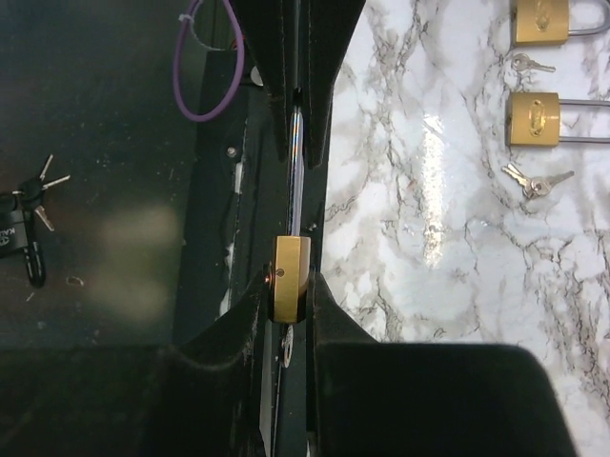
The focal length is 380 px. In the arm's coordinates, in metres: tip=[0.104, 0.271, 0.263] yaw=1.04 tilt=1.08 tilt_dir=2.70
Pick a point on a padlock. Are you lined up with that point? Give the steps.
Padlock: pixel (288, 276)
Spot straight below the gripper: (292, 279)
Offset right in the image ≈ 0.006 m
Offset up in the image ≈ -0.001 m
Image right, in the arm's axes = (cos(yaw), sin(yaw)) = (cos(1.04), sin(1.04)) = (0.506, 0.862)
Image up, in the arm's axes = (-sin(yaw), cos(yaw)) = (-0.862, 0.506)
Move = offset right * image right + offset up * image up = 0.006 * (0.506, 0.862) + (-0.001) * (-0.862, 0.506) = (0.004, 0.005) m
Goal = tip + move = (0.104, 0.271) + (0.004, 0.005) = (0.108, 0.276) m
Length of the move = sqrt(0.004^2 + 0.005^2) = 0.006 m
Lined up (within 0.02 m)? 0.006 < 0.02, so yes
